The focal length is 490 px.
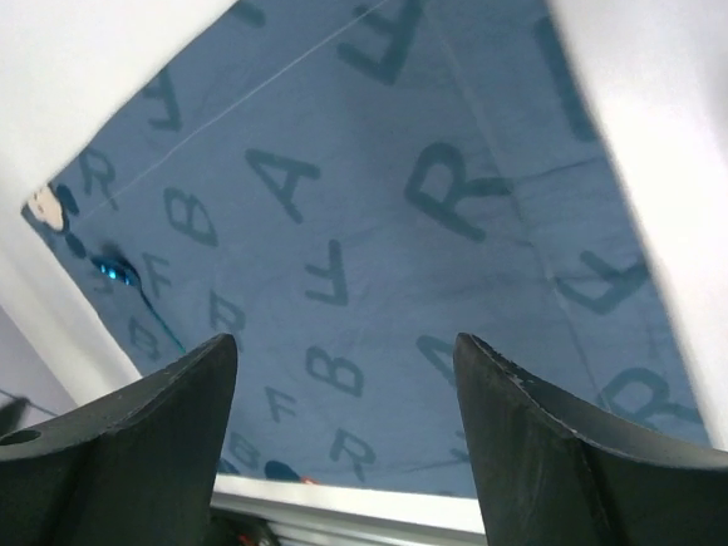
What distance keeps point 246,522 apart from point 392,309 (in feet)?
1.635

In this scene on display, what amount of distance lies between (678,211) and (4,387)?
942mm

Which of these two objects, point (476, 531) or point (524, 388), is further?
point (476, 531)

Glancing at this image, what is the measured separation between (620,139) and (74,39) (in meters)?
0.392

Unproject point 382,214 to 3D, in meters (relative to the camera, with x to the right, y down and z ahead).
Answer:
(0.012, -0.038, 0.315)

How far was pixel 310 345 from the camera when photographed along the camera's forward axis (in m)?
0.415

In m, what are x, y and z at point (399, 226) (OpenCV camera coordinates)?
(0.023, -0.030, 0.314)

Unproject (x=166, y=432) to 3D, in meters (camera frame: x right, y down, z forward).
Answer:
(-0.037, 0.030, 0.091)

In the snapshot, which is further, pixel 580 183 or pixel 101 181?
pixel 101 181

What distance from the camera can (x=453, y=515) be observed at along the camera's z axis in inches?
17.71

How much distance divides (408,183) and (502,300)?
0.092 meters

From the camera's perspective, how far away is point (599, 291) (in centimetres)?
27.3

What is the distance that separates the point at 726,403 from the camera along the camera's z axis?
0.271m

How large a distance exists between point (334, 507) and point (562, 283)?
0.403m

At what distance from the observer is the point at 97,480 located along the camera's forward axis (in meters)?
0.066

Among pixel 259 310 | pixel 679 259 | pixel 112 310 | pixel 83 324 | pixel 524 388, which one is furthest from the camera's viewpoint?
pixel 83 324

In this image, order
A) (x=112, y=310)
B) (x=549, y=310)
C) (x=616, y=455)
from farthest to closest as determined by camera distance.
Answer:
(x=112, y=310) → (x=549, y=310) → (x=616, y=455)

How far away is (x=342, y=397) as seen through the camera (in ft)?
1.418

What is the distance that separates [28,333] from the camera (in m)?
0.747

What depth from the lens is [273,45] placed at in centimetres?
29.2

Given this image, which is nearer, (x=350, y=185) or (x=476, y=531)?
(x=350, y=185)

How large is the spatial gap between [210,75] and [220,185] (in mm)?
80

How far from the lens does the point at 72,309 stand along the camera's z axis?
62.3 centimetres
